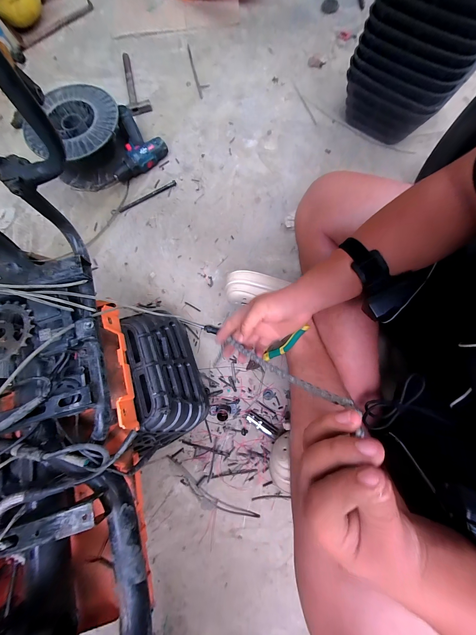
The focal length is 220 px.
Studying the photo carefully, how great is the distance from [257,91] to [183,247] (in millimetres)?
685

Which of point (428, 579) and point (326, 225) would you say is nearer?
point (428, 579)

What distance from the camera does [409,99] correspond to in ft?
1.882

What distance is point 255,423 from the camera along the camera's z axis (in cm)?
51.1

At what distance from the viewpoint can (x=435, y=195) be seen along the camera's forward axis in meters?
0.266

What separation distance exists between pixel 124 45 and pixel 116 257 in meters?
0.915

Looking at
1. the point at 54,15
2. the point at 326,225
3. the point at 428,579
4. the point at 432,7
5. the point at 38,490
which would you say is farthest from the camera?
the point at 54,15

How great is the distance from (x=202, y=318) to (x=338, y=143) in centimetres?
72.9

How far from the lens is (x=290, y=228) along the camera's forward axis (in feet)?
2.096

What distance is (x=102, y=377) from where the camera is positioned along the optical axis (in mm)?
293

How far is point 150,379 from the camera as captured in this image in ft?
1.176

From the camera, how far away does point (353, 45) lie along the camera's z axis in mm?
876

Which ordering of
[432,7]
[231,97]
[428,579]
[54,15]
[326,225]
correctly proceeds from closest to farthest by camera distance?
[428,579]
[326,225]
[432,7]
[231,97]
[54,15]

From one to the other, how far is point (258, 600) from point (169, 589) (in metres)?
0.183

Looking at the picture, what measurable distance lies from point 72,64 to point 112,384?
1.367m

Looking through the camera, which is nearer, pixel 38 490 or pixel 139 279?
pixel 38 490

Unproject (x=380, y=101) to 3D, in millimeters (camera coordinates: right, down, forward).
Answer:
(396, -601, 622)

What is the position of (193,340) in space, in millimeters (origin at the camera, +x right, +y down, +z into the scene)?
(-115, 60, 581)

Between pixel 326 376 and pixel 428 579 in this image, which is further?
pixel 326 376

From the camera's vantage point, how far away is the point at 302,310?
328 millimetres

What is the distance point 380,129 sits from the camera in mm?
703

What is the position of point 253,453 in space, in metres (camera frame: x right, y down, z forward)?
(0.036, 0.314, 0.516)

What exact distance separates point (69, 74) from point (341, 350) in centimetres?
141.1
